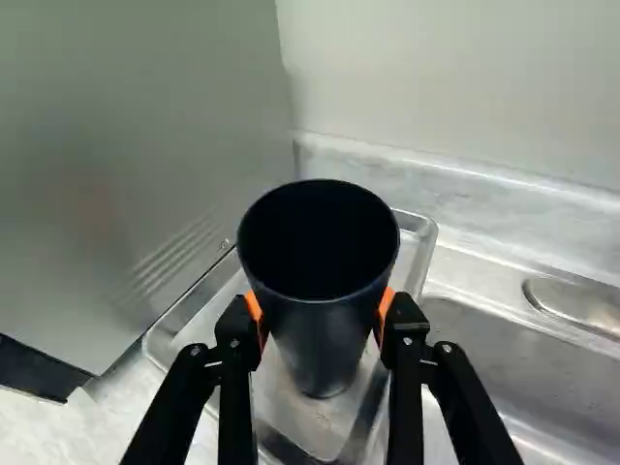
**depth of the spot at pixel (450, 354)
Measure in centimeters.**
11.4 centimeters.

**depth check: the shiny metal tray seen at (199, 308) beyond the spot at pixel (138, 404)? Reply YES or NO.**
YES.

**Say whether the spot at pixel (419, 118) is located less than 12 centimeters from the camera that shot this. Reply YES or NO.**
NO.

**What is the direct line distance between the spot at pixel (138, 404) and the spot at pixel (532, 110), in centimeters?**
50.8 centimeters.

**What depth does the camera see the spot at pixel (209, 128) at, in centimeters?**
22.0 centimeters.

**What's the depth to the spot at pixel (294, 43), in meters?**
0.317 meters.

